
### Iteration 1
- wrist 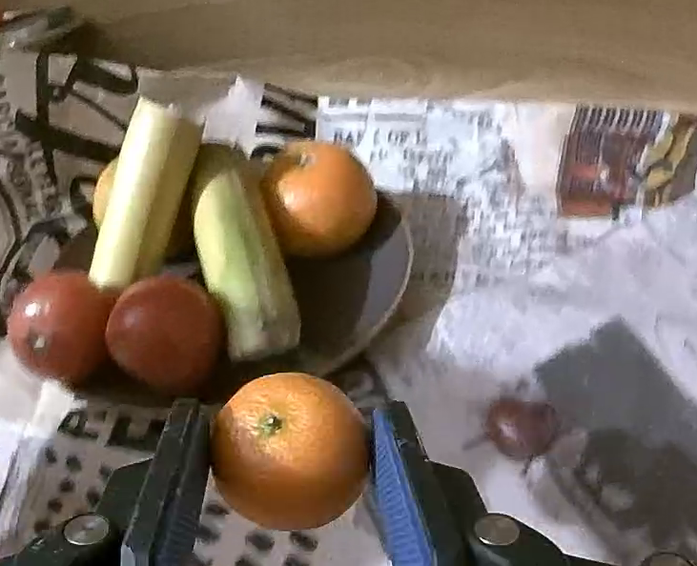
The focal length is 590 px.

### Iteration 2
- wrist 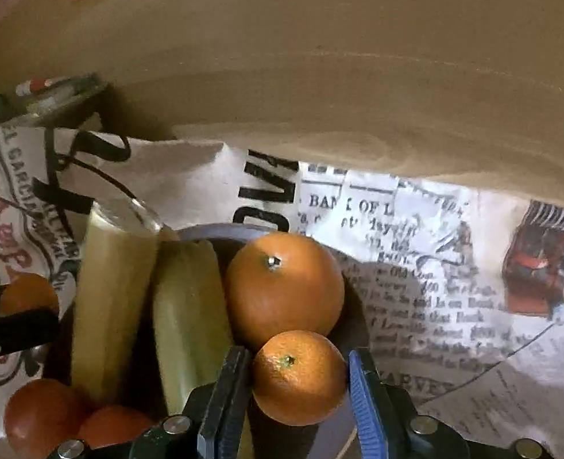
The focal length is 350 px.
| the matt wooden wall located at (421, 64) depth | 19 centimeters |
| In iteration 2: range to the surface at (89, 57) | 26 centimeters |
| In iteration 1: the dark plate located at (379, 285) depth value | 27 centimeters |
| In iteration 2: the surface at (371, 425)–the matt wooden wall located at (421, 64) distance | 20 centimeters |
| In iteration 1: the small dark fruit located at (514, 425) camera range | 22 centimeters |
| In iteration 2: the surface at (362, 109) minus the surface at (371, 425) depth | 15 centimeters |
